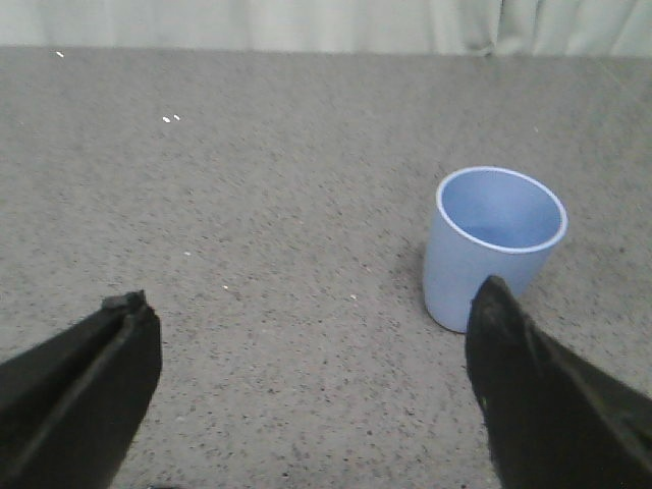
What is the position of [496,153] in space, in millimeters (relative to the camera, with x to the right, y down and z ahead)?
(181, -73, 533)

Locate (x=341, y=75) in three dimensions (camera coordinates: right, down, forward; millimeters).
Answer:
(19, -189, 647)

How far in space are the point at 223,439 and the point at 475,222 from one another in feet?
0.731

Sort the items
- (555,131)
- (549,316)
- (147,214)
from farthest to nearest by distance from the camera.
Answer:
(555,131), (147,214), (549,316)

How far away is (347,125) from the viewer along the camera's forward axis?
0.560 m

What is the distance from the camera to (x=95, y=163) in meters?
0.490

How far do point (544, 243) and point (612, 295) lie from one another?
0.158 metres

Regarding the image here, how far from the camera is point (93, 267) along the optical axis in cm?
39.5

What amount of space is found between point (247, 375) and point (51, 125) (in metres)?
0.370

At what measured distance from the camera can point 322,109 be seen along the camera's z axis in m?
0.583

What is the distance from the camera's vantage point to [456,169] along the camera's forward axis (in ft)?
1.671

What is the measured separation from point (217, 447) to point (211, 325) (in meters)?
0.087

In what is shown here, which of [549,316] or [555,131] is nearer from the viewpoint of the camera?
[549,316]

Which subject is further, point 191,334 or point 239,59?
point 239,59

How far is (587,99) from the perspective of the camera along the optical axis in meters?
0.628

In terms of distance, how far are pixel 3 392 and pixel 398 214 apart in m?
0.406

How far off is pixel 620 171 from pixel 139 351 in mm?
548

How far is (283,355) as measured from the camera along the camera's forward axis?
0.347 metres

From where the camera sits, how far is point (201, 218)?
440mm

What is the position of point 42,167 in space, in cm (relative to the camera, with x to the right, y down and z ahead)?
(-27.2, -5.2, 48.1)

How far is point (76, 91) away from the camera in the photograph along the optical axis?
23.07 inches

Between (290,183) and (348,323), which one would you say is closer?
(348,323)

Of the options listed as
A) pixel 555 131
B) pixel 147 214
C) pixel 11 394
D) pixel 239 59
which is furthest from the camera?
pixel 239 59
